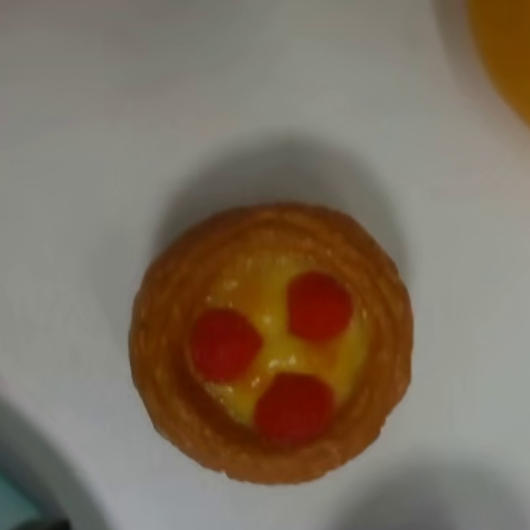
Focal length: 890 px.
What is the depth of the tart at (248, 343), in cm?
21.7
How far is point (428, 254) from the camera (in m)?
0.25
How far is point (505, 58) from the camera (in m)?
0.21
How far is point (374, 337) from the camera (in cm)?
22.4
